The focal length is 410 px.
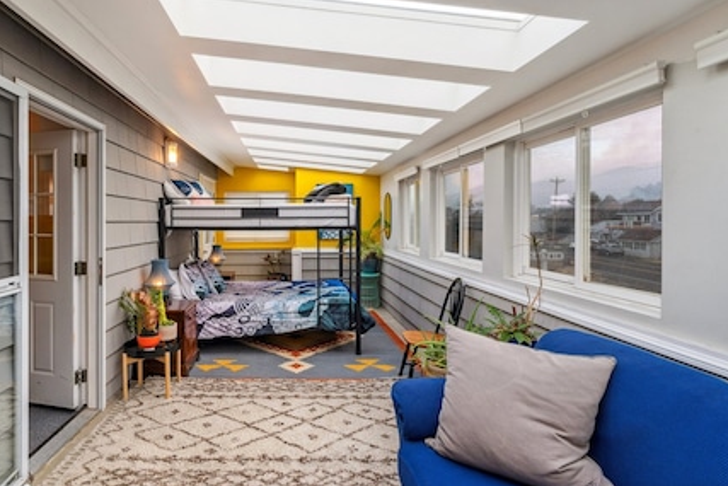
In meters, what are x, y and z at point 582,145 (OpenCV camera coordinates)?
(1.29, -0.61, 2.76)

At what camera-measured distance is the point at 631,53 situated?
2.18 meters

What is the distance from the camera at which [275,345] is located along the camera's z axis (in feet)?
14.5

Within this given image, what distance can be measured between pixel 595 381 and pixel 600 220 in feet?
4.21

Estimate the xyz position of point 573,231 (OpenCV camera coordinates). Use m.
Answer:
(1.27, -0.09, 2.86)

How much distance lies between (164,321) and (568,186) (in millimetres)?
3016

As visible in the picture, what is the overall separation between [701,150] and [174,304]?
3.47 m

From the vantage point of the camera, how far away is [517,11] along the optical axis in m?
1.77

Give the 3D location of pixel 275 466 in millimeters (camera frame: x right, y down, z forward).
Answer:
(-502, 1196, 2199)

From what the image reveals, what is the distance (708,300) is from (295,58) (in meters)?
2.21

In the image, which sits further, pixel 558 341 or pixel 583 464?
pixel 558 341

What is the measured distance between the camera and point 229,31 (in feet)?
6.75

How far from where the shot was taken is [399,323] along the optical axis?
5677mm

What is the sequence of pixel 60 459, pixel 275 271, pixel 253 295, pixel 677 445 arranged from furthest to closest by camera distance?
pixel 275 271 → pixel 253 295 → pixel 60 459 → pixel 677 445

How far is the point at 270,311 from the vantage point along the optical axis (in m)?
4.32

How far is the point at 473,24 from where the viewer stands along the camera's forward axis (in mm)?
2355

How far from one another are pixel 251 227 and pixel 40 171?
6.55 ft

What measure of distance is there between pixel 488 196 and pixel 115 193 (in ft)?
9.80

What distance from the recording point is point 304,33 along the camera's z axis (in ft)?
7.12

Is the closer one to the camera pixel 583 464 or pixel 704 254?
pixel 583 464

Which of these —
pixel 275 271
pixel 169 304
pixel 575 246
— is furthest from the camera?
pixel 275 271

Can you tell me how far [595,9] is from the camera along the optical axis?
70.0 inches

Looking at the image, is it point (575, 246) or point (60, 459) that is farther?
point (575, 246)
